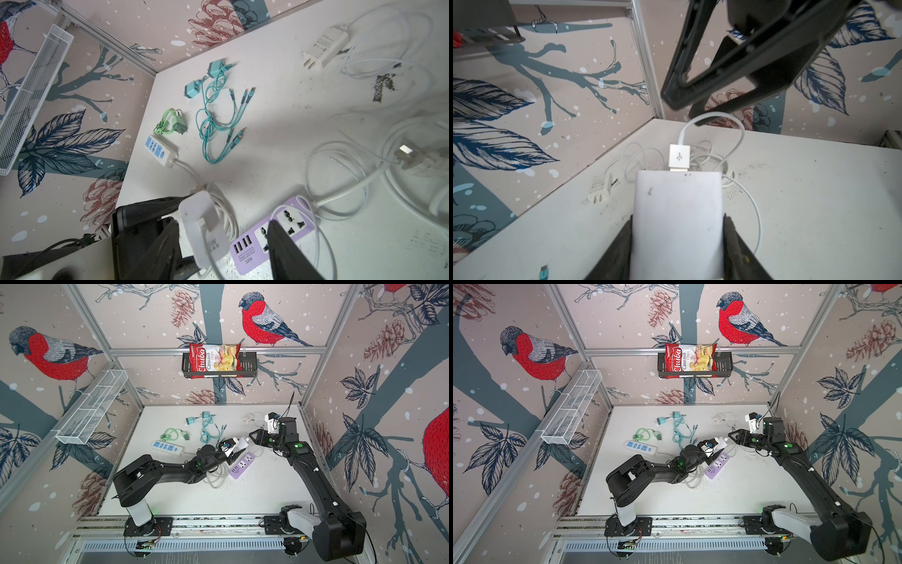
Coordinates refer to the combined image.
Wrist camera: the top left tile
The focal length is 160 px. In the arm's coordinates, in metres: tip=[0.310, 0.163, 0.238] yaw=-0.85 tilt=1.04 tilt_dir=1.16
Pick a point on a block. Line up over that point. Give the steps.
Block: at (201, 218)
Where the gripper would land: (298, 218)
Error right in the image ≈ -0.034 m
Error up in the image ≈ 0.003 m
Image right, in the arm's axes = (cos(yaw), sin(yaw)) = (cos(-0.85), sin(-0.85)) = (0.660, -0.751)
Image up, in the arm's axes = (-sin(yaw), cos(yaw)) = (0.751, 0.660)
Move = error right · image right + error up · image up = -0.034 · (0.660, -0.751) + 0.003 · (0.751, 0.660) = (-0.020, 0.028) m
New position = tip + move = (0.310, 0.163) + (-0.020, 0.028) = (0.290, 0.191) m
Length of the move = √((-0.020)² + 0.028²) = 0.034 m
Lined up to begin with (within 0.02 m)? 0.034 ≥ 0.02, so no
